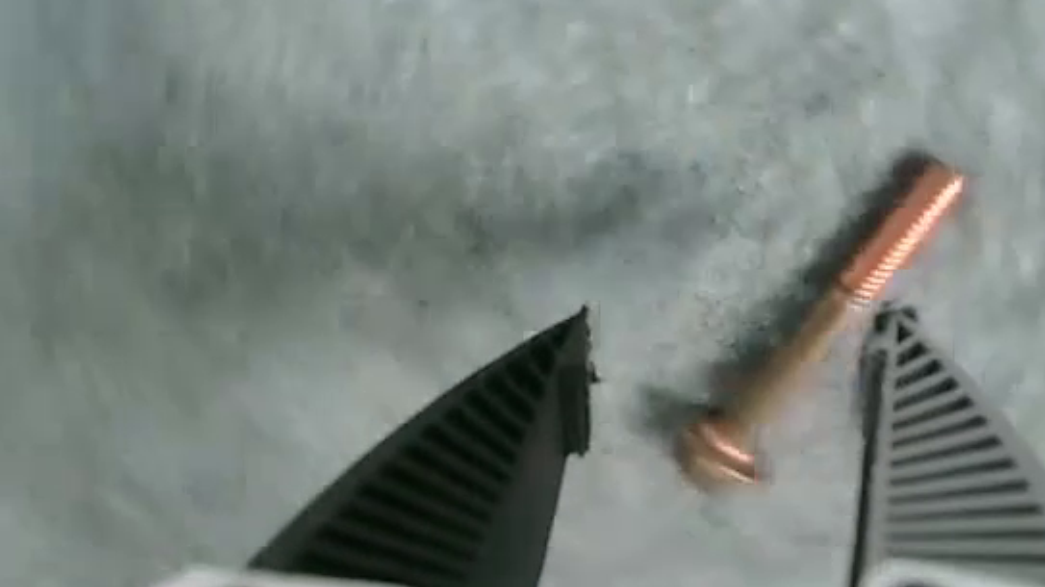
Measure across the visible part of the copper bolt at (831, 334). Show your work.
Actual size ≈ 7.8 cm
Edges: (696, 484), (961, 192)
Apparent size = √((961 - 696)² + (484 - 192)²) = 394 px
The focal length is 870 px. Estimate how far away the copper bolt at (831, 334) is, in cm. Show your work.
Distance = focal length × actual size / apparent size = 870 × 7.8 / 394 = 17.2 cm
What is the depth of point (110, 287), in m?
0.19
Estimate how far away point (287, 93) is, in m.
0.17
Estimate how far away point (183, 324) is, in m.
0.19
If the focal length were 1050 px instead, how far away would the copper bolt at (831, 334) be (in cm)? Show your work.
Distance = focal length × actual size / apparent size = 1050 × 7.8 / 394 = 20.8 cm
